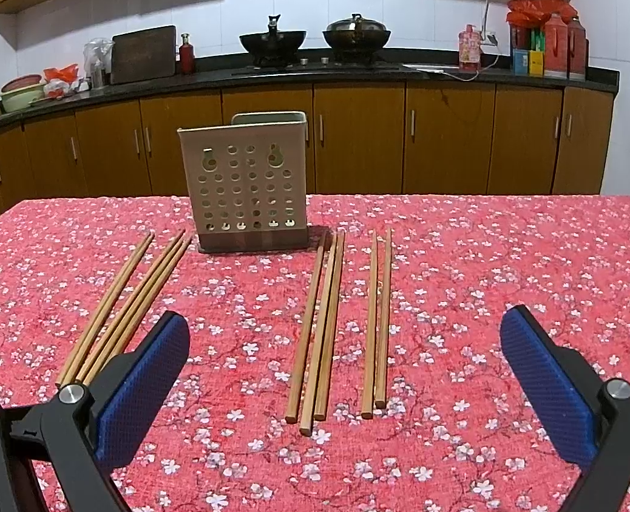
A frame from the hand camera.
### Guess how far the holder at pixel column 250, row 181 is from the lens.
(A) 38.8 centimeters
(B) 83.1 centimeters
(A) 38.8 centimeters

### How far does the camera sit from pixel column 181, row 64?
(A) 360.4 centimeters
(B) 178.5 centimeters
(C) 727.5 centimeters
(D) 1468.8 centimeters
(B) 178.5 centimeters

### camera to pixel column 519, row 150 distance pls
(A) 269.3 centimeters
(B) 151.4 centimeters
(B) 151.4 centimeters

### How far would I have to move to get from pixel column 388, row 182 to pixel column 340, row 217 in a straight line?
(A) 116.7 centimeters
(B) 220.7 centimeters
(A) 116.7 centimeters

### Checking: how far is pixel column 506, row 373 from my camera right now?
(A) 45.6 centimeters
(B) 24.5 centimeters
(B) 24.5 centimeters

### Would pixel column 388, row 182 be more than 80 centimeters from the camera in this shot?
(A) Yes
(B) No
(A) Yes

